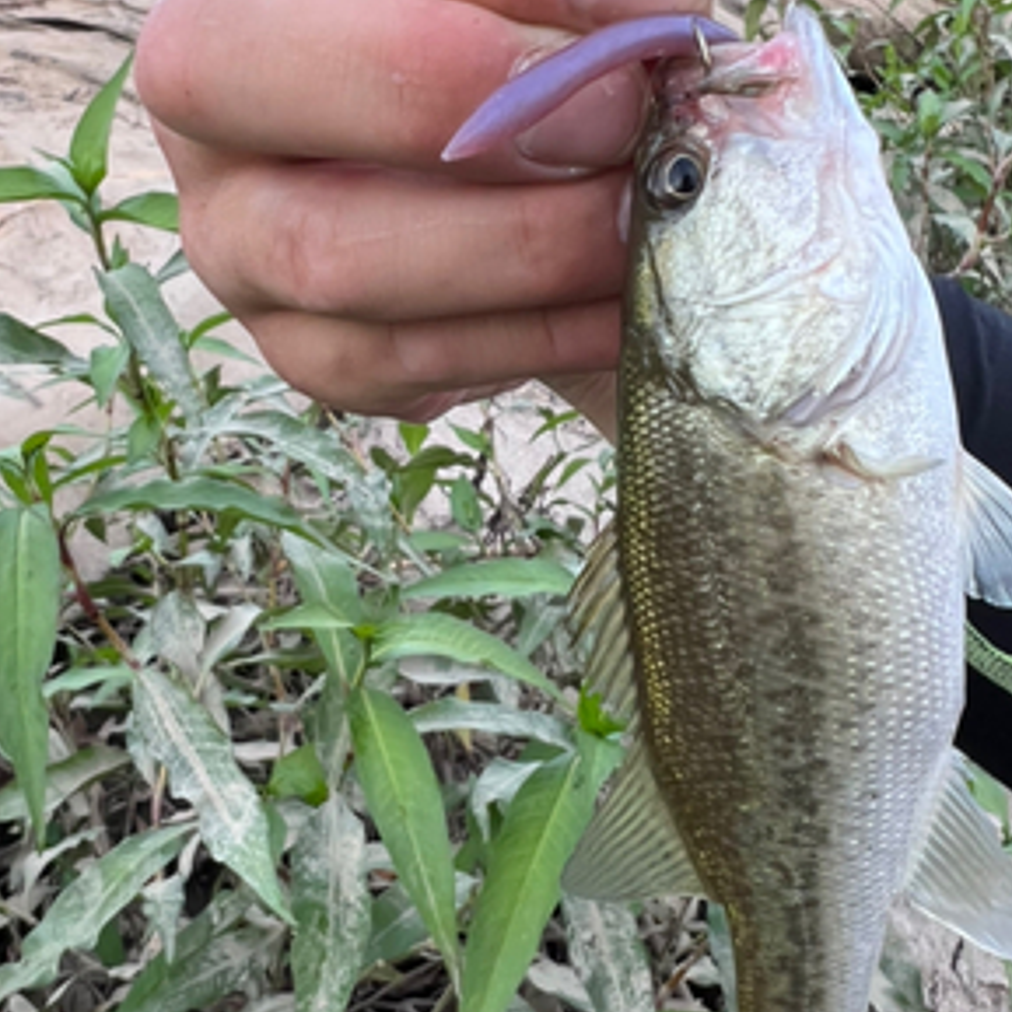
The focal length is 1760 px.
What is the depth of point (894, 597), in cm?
23.5
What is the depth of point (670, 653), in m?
0.24
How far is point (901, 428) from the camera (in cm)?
23.7
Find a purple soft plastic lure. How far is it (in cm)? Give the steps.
Location: (579, 75)
Endpoints: (442, 152), (716, 22)
Span in pixels = sqrt((716 - 442)**2 + (152 - 22)**2) = 303 px
Real span ~ 3.5 cm
Depth = focal length * real span / span in pixels = 1760 * 3.5 / 303 = 20.3 cm
